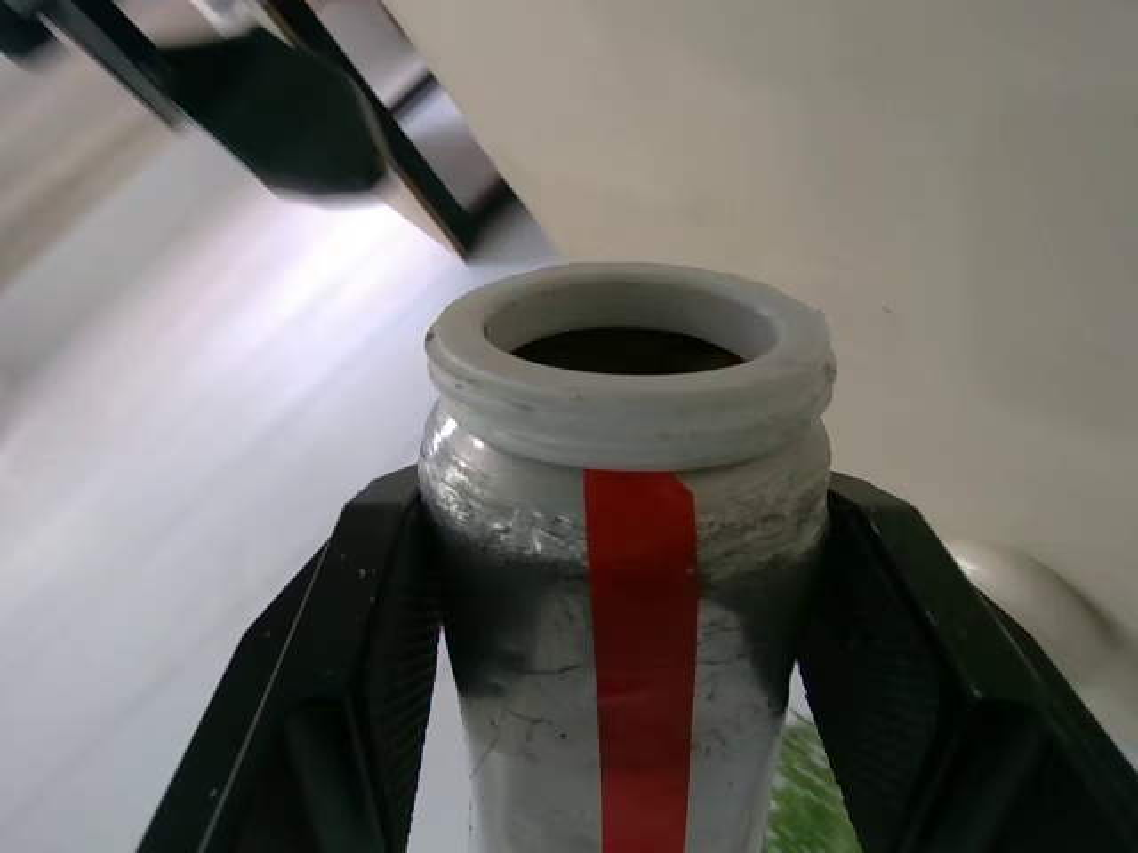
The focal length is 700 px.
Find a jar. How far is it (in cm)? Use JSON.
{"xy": [626, 457], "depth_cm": 6.2}
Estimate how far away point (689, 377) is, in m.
0.063
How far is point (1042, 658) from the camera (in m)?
0.061
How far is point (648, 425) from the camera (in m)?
0.061
